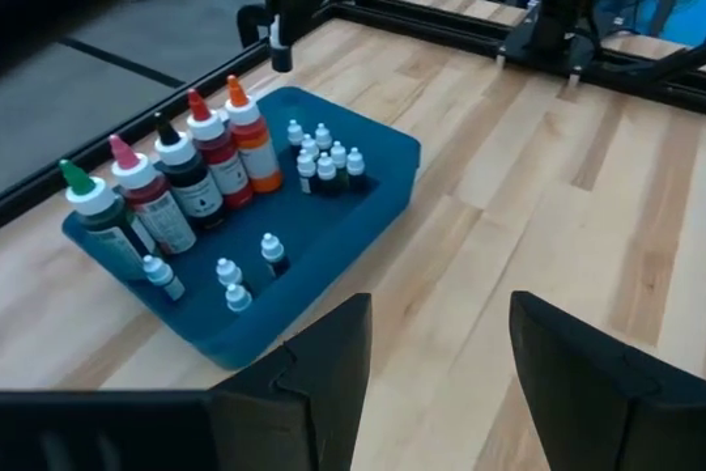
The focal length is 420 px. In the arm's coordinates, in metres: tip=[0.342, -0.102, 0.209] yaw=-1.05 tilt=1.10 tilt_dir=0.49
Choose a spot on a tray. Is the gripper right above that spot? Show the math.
Tray: pixel (364, 208)
Where the gripper would land: below the picture
Error right in the picture ≈ -0.037 m
Error up in the picture ≈ 0.199 m
Picture right, in the arm's axes = (cos(yaw), sin(yaw)) = (cos(-1.05), sin(-1.05)) = (0.498, -0.867)
Picture up, in the arm's axes = (-sin(yaw), cos(yaw)) = (0.867, 0.498)
Move = error right · picture right + error up · picture up = -0.037 · (0.498, -0.867) + 0.199 · (0.867, 0.498) = (0.154, 0.131) m
Goal = tip + move = (0.342, -0.102) + (0.154, 0.131) = (0.496, 0.029) m
Distance to move = √(0.154² + 0.131²) = 0.202 m
Lined up (within 0.02 m)? 0.202 ≥ 0.02, so no
